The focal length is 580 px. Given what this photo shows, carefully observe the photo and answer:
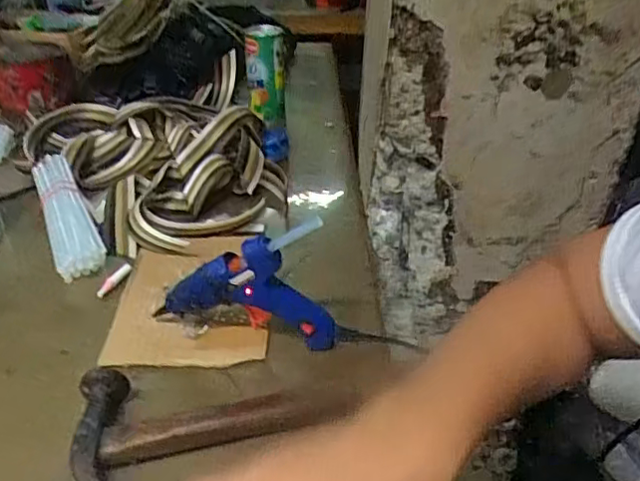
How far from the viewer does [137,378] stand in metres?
0.43

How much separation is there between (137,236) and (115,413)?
0.687 feet

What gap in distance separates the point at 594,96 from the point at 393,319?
0.983 feet

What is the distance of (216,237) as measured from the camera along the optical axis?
22.75 inches

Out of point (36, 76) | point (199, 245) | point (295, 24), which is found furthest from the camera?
point (295, 24)

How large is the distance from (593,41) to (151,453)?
42.6 cm

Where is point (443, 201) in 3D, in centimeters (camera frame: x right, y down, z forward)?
(11.0, -3.5, 51.6)

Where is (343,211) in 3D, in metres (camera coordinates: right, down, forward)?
(0.024, -0.031, 0.605)

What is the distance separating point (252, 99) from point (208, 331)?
0.45 m

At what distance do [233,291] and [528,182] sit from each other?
269 millimetres

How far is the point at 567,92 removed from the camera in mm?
457

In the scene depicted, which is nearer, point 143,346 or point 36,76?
point 143,346

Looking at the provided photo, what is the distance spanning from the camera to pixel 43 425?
400 millimetres

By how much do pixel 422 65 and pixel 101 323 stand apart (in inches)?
13.16

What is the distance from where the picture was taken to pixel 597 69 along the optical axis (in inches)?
17.57

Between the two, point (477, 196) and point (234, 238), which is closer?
point (477, 196)

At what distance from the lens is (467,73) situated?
0.45 metres

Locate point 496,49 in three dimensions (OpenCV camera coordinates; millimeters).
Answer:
(134, -144, 437)

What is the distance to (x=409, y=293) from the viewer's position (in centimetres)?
61.7

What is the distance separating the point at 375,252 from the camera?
2.074 feet

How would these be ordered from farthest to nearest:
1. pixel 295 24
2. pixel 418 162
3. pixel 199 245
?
pixel 295 24 > pixel 199 245 > pixel 418 162

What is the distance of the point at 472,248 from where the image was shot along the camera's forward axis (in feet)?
1.77

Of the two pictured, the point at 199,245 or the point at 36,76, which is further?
the point at 36,76
